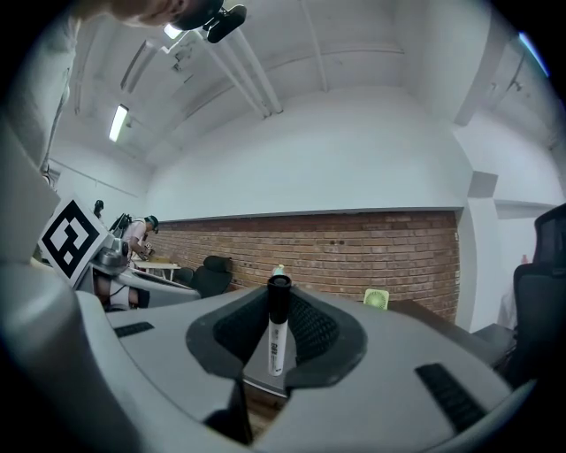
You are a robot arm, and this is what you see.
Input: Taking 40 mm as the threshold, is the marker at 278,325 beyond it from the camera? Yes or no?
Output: Yes
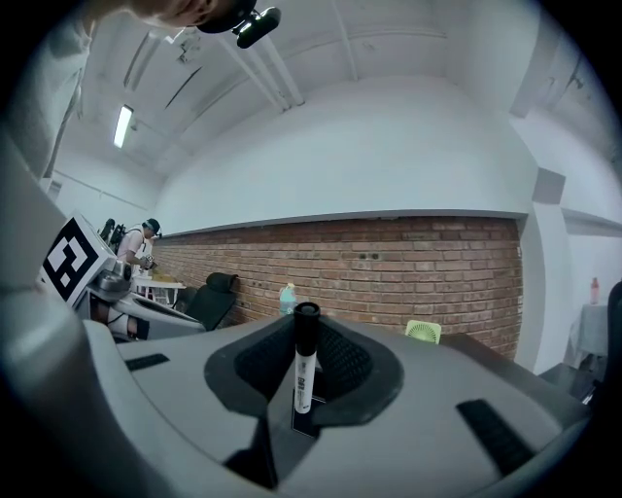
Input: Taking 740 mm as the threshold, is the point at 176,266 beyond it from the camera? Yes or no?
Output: Yes
